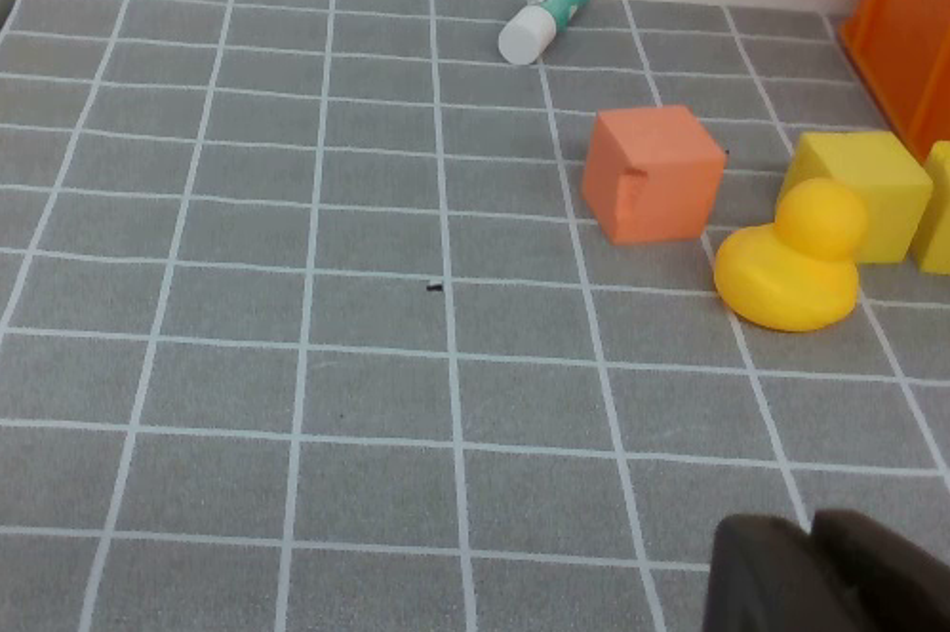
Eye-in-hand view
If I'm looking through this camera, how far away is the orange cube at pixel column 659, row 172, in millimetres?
455
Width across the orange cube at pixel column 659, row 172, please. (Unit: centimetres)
5.6
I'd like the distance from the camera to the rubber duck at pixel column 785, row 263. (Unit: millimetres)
424
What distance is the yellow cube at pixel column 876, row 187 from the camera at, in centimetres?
43.9
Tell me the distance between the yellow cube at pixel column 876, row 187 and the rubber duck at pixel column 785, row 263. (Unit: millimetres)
52
